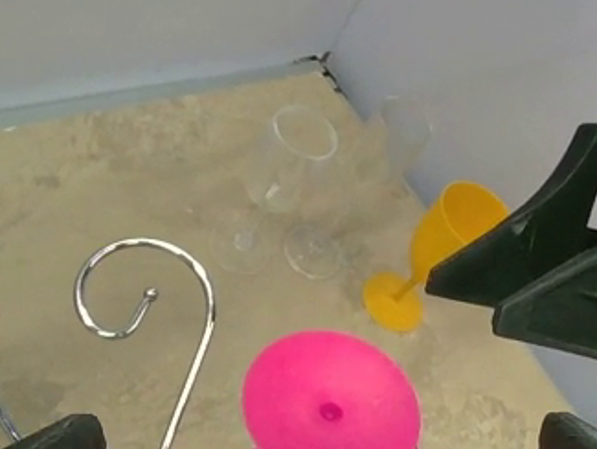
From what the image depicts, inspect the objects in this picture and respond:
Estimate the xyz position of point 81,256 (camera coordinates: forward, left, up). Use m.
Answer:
(0.673, 0.198, -0.031)

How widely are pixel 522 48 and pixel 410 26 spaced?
0.163 m

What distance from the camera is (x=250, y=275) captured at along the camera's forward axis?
73.5 cm

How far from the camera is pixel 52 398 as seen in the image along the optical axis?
0.585 meters

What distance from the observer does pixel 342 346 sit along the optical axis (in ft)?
1.009

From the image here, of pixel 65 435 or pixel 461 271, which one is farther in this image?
pixel 461 271

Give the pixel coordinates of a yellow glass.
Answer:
(432, 247)

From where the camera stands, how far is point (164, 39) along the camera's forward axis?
31.94 inches

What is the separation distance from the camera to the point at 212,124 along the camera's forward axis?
0.839 meters

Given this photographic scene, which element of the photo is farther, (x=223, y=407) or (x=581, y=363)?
(x=581, y=363)

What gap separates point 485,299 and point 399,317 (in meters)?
0.449

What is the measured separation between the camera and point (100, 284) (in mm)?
664

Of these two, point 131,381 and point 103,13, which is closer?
point 131,381

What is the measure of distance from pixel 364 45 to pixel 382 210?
0.796 feet

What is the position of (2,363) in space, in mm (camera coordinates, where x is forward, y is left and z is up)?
(588, 239, -113)

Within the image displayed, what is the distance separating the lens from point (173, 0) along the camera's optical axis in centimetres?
77.1

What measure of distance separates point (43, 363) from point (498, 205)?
17.24 inches

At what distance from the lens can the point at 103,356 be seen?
62.3cm
